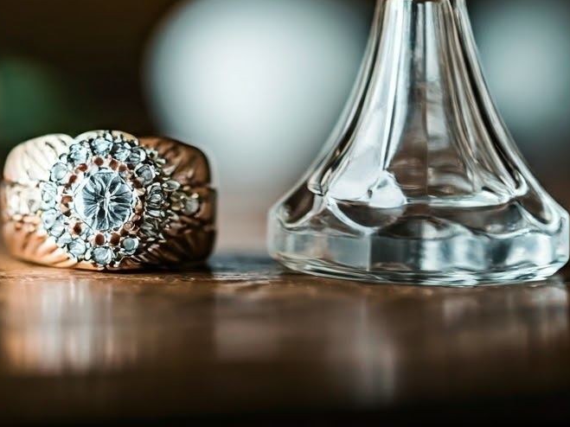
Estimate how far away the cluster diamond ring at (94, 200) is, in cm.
24.8
